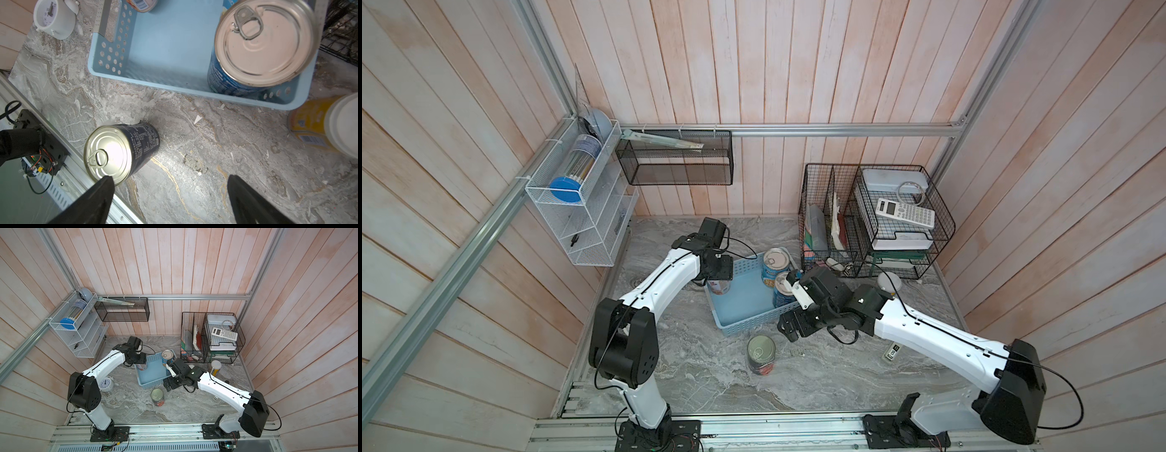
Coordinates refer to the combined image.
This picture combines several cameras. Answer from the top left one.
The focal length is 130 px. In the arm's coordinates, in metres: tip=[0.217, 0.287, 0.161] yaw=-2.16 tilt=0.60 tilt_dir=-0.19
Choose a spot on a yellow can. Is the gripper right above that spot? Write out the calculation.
Yellow can: at (314, 128)
Spot straight below the gripper: (194, 146)
Gap right in the picture ~ 0.151 m
Gap up in the picture ~ 0.036 m
Picture right, in the arm's axes = (cos(yaw), sin(yaw)) = (cos(-2.16), sin(-2.16)) = (-0.556, -0.831)
Picture up, in the arm's axes = (-sin(yaw), cos(yaw)) = (0.831, -0.556)
Move = gap right * picture right + gap up * picture up = 0.151 * (-0.556, -0.831) + 0.036 * (0.831, -0.556) = (-0.054, -0.145) m
New position = tip + move = (0.217, 0.287) + (-0.054, -0.145) = (0.163, 0.142) m
Distance to move = sqrt((-0.054)**2 + (-0.145)**2) = 0.155 m
Lined up (within 0.02 m)? 0.155 >= 0.02, so no
